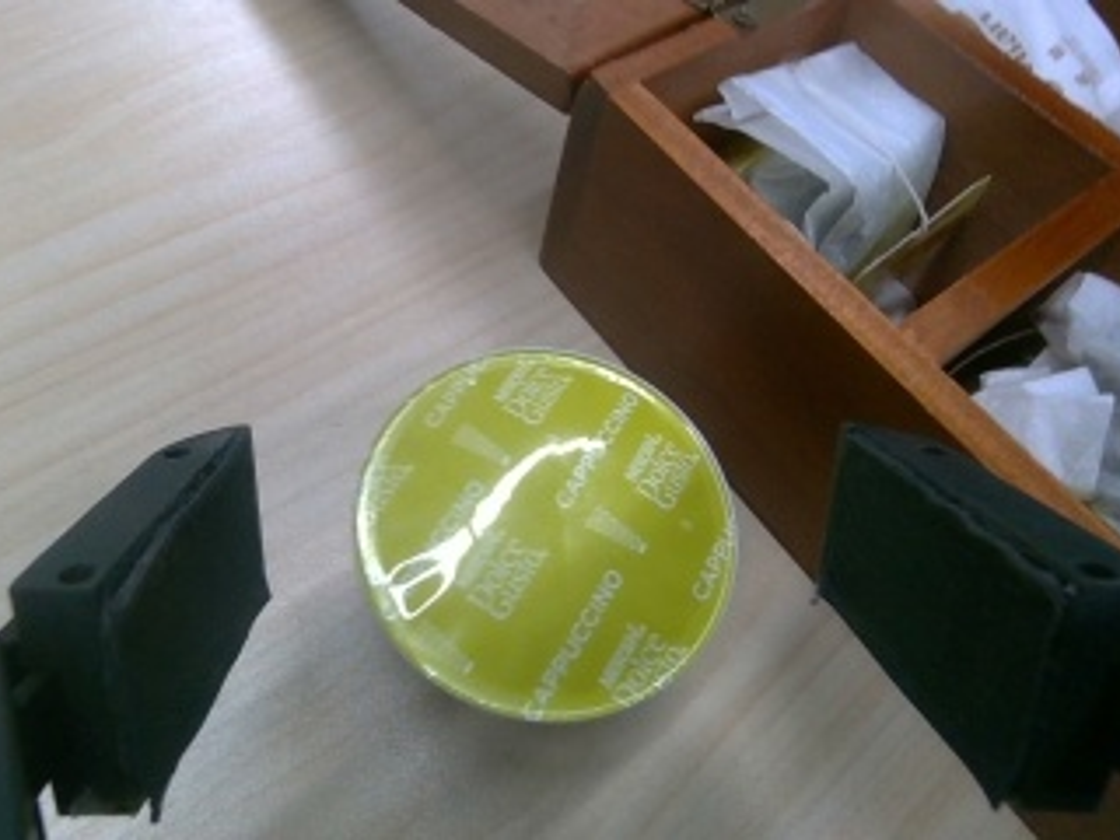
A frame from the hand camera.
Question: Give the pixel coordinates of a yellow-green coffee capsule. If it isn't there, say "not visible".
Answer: (544, 530)

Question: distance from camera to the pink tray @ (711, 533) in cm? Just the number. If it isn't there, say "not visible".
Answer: not visible

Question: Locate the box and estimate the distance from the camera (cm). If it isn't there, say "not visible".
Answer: (705, 330), 13.0 centimetres

